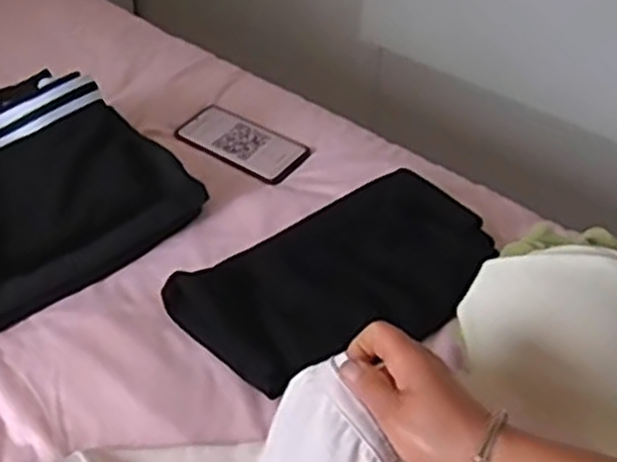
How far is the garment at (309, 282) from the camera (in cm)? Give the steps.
Edges: (206, 349), (482, 221)
True size parallel to the image plane: about 29.0 cm
Size in the image = sqrt((482 - 206)^2 + (349 - 221)^2) = 304 px
Focal length: about 790 px
Depth = focal length * true size / size in the image = 790 * 29.0 / 304 = 75.4 cm
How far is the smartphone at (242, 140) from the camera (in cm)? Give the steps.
Edges: (189, 119), (295, 169)
True size parallel to the image plane: about 14.6 cm
Size in the image = sqrt((295 - 189)^2 + (169 - 119)^2) = 117 px
Depth = focal length * true size / size in the image = 790 * 14.6 / 117 = 98.6 cm
